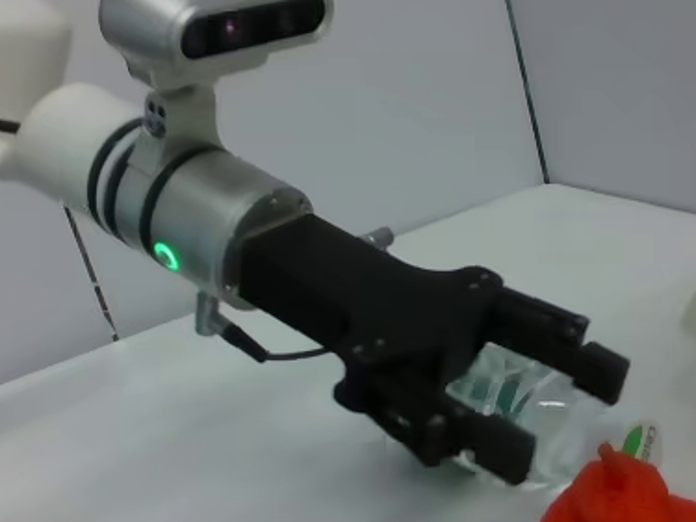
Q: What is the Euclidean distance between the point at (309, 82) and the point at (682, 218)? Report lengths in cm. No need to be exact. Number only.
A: 32
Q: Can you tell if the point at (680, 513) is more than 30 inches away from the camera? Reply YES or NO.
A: NO
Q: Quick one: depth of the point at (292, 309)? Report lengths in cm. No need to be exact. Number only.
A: 44
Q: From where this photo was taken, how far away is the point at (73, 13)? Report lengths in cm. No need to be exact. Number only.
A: 86
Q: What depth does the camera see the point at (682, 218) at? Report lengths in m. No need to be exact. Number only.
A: 0.82
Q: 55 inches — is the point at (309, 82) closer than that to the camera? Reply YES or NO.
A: YES
